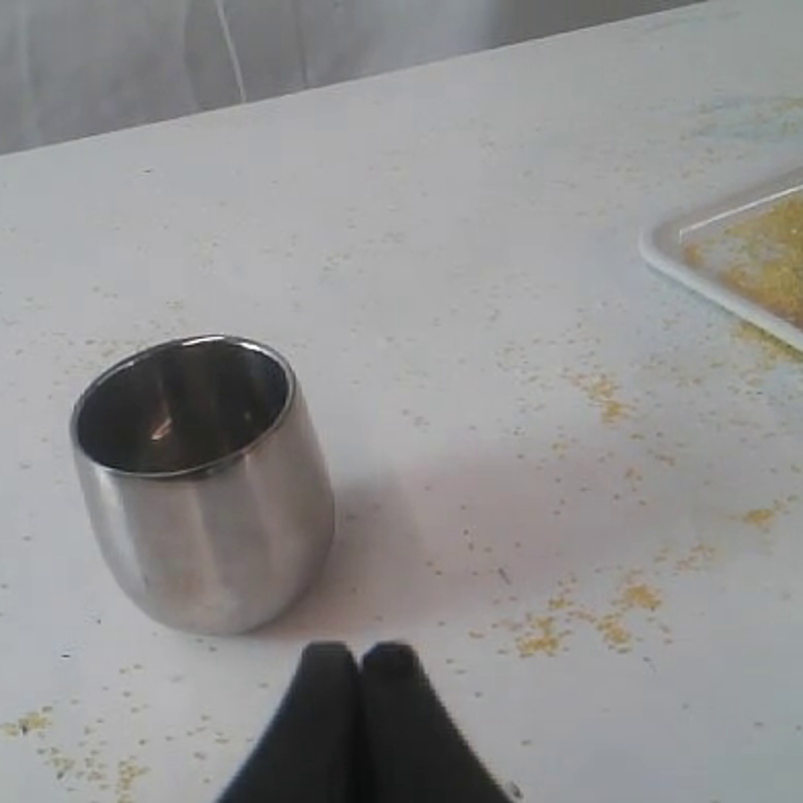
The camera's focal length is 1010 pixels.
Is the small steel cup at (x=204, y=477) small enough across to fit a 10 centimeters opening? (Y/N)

Y

